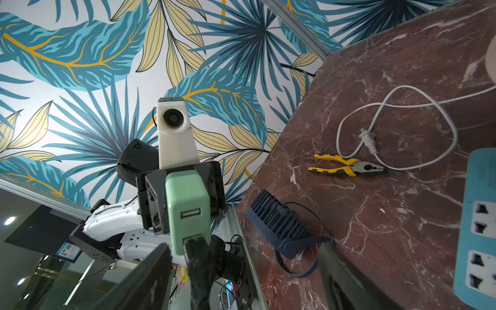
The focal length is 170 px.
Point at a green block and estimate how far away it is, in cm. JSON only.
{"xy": [188, 197], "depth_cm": 10.9}
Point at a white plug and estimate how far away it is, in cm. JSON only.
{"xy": [367, 136], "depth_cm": 35.3}
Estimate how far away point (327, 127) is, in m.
0.50
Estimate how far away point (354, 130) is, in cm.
41.2
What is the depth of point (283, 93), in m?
0.76
